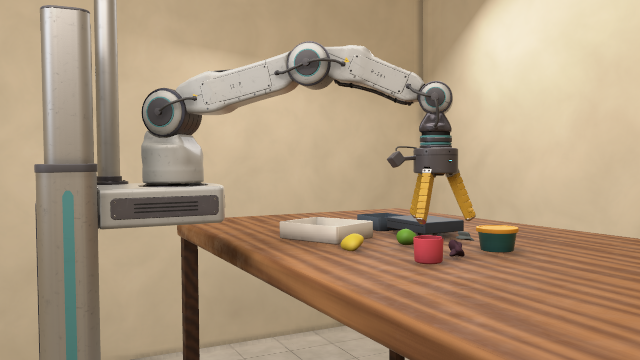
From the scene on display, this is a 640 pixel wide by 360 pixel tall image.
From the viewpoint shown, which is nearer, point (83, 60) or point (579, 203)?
point (83, 60)

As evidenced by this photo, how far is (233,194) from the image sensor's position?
3113mm

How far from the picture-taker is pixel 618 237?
4.794ft

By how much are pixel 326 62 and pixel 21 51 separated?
6.896ft

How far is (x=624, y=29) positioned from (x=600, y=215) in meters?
0.807

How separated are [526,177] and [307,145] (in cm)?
122.8

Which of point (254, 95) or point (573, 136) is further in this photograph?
point (573, 136)

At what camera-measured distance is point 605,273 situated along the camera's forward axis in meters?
1.006

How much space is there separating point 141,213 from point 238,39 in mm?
2143

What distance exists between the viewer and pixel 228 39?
121.12 inches

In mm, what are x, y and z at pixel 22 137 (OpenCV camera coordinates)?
(-1407, -201, 2648)

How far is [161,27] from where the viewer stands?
9.569 ft

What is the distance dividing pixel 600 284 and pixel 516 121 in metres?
2.141

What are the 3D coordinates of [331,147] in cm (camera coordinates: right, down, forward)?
(6.9, -19.6, 337.6)

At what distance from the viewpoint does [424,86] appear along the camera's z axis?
3.600 ft

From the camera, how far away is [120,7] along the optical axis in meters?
2.825

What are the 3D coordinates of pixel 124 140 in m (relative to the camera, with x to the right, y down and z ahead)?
(-0.995, -0.201, 2.851)

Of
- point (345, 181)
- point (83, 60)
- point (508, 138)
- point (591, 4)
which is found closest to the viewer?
point (83, 60)

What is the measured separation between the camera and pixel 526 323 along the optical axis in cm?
70.5

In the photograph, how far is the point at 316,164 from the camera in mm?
3334

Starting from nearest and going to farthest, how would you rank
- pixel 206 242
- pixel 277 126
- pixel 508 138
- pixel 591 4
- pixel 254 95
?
pixel 254 95 → pixel 206 242 → pixel 591 4 → pixel 508 138 → pixel 277 126

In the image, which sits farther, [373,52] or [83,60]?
[373,52]

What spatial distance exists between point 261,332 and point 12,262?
1342 mm
